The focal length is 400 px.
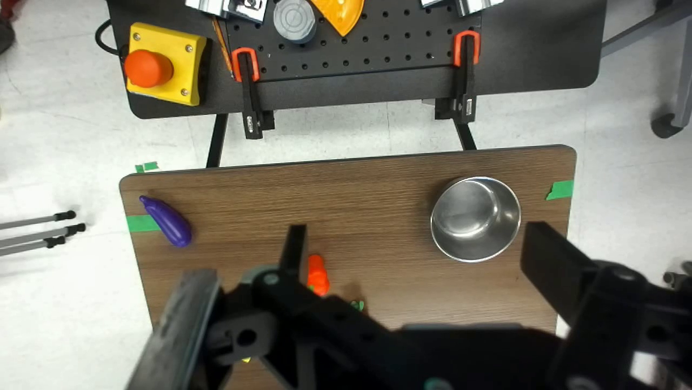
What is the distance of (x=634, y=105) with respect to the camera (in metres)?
1.202

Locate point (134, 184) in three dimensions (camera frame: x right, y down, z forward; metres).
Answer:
(-0.295, -0.016, 0.549)

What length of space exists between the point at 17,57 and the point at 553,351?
60.24 inches

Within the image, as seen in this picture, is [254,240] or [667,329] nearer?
[667,329]

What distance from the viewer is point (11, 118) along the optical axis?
3.954ft

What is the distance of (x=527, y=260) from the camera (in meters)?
0.159

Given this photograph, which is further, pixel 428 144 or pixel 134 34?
pixel 428 144

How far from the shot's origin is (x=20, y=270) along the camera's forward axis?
1359mm

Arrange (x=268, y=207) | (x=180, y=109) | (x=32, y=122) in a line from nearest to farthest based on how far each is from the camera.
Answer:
(x=180, y=109) → (x=268, y=207) → (x=32, y=122)

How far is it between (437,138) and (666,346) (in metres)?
1.144

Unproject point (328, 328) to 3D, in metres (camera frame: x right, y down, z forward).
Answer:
(-0.004, 0.029, 0.088)

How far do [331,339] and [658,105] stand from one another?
1493 mm

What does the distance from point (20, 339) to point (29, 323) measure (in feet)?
0.280

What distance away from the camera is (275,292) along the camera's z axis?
0.362 ft

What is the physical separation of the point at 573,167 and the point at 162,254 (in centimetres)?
59.7

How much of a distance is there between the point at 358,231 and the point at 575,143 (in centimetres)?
98.0

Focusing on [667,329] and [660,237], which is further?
[660,237]

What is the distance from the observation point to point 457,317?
623 mm

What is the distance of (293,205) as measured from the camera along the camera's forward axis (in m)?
0.563

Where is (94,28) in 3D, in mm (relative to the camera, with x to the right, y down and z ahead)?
(-726, -480, 1136)

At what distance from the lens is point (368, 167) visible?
54.9 centimetres

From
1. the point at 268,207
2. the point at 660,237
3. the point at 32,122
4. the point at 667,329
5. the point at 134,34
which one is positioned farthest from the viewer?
the point at 660,237

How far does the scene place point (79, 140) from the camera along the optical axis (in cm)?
122.8
